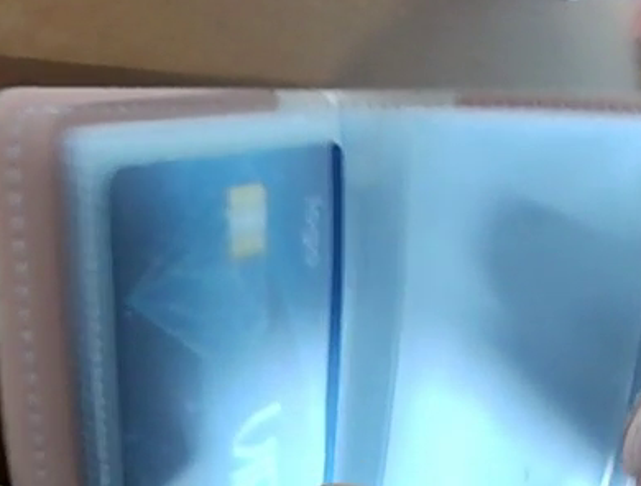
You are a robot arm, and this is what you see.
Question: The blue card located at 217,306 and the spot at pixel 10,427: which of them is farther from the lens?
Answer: The blue card located at 217,306.

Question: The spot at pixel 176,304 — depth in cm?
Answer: 9.5 centimetres.

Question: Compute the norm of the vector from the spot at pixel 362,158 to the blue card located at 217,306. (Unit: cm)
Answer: 4.2 centimetres.

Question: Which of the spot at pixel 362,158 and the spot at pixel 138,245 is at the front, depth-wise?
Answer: The spot at pixel 138,245.

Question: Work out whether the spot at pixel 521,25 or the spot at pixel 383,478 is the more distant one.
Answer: The spot at pixel 521,25.

